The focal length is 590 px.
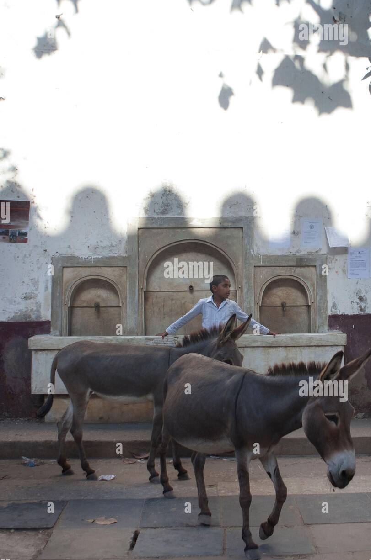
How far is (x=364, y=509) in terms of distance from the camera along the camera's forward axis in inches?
178

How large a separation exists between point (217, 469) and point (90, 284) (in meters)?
3.05

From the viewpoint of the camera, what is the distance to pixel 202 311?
6486mm

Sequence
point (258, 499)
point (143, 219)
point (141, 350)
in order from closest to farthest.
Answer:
point (258, 499) < point (141, 350) < point (143, 219)

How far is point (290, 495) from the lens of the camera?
193 inches

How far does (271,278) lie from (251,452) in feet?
13.0

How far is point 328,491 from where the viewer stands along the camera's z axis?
5006 millimetres

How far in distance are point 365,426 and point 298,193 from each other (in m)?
2.94

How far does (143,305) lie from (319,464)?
2927 mm

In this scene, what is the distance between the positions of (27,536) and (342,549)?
2174mm

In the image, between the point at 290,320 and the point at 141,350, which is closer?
the point at 141,350

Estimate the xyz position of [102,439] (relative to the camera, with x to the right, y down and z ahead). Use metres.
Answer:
(-0.87, 1.68, 6.22)

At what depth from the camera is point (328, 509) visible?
4.55m

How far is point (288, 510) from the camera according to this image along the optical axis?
4563mm

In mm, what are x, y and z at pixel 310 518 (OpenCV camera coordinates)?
(934, 1777, 4391)

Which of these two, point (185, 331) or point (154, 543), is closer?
point (154, 543)

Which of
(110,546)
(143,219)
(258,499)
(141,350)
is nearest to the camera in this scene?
(110,546)

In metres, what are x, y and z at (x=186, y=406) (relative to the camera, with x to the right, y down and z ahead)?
(0.01, 0.90, 4.18)

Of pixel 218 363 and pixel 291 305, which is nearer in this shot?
pixel 218 363

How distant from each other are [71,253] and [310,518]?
442 centimetres

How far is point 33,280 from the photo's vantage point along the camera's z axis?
24.3 ft

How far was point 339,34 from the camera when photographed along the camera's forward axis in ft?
25.2

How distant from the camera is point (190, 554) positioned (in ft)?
12.5
